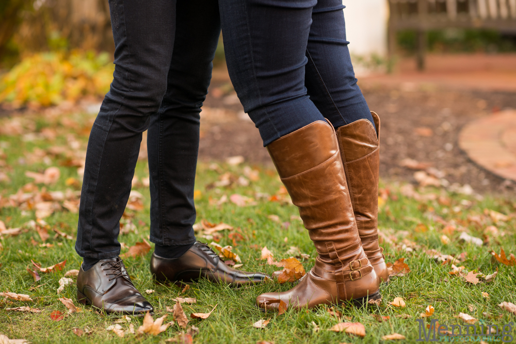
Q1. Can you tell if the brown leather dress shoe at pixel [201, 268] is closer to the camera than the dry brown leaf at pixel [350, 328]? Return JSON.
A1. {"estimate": false}

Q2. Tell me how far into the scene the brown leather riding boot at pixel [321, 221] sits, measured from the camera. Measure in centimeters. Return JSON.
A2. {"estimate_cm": 150}

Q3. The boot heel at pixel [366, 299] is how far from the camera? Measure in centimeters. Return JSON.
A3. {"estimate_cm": 155}

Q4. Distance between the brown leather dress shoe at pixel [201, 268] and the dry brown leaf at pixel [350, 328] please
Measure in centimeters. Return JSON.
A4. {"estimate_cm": 44}

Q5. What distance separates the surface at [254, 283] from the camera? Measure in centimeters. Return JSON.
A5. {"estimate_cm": 170}

